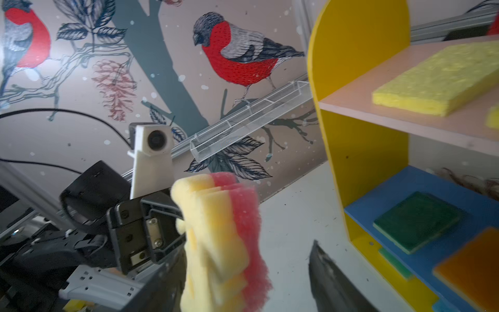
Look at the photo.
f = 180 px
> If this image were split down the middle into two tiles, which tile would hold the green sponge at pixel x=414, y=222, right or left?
right
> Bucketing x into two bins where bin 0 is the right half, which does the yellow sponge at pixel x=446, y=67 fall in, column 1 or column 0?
column 0
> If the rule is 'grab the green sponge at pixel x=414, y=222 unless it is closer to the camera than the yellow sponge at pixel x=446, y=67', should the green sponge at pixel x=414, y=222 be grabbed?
yes
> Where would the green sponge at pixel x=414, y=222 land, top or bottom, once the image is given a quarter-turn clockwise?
bottom
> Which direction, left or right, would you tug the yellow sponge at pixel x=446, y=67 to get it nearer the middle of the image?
left
